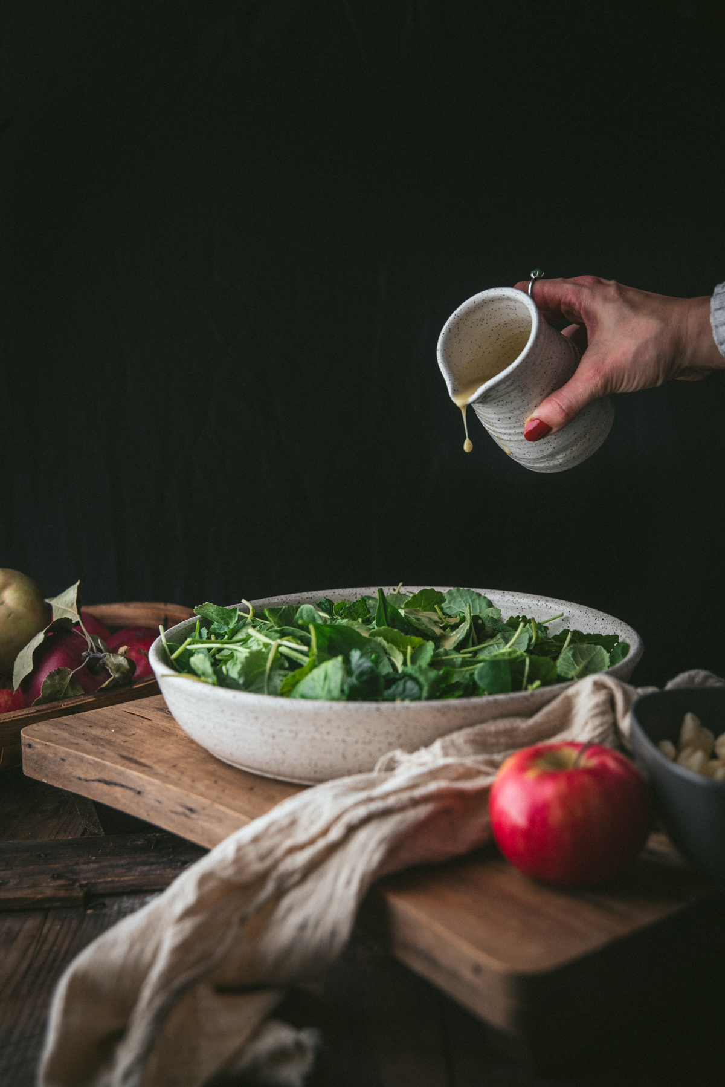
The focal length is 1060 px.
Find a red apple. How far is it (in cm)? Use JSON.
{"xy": [570, 812], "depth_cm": 43.8}
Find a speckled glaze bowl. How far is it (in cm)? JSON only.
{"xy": [353, 725], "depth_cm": 53.1}
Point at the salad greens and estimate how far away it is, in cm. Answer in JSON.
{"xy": [387, 648], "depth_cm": 61.2}
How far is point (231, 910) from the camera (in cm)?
45.3
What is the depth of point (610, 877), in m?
0.45
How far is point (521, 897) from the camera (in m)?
0.45
